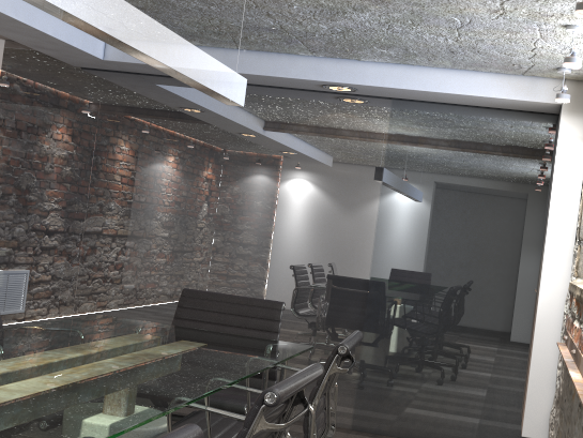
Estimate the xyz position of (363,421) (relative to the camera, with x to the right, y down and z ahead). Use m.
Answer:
(0.43, 1.21, 5.67)

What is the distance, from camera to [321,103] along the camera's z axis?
229 inches

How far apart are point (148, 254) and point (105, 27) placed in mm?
3553

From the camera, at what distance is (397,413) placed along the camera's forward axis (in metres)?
5.62

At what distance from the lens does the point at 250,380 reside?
413cm

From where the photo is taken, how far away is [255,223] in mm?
5902

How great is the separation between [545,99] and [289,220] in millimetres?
1712

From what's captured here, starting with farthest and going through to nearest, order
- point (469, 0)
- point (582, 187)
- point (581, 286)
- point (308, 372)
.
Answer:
1. point (582, 187)
2. point (581, 286)
3. point (469, 0)
4. point (308, 372)

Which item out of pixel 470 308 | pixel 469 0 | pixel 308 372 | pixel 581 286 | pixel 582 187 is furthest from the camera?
pixel 470 308

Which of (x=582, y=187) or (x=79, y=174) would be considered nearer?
(x=582, y=187)

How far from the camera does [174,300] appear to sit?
6.00 m

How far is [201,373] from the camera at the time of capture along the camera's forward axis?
281cm

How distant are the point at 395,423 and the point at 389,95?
195 centimetres

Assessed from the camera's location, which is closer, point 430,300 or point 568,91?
point 568,91

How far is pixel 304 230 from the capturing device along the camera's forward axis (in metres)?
5.82

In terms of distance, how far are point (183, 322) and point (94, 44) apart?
7.01 feet

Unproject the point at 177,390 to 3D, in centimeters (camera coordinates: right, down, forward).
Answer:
(-30, 45, 249)

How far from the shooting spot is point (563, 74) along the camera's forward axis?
15.8 ft

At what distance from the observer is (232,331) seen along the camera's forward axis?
4.16m

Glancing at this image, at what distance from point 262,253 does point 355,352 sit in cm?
84

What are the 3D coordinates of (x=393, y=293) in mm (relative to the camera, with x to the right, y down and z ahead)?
(609, 448, 5653)

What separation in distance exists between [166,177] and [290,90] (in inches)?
37.8

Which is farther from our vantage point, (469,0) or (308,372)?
(469,0)
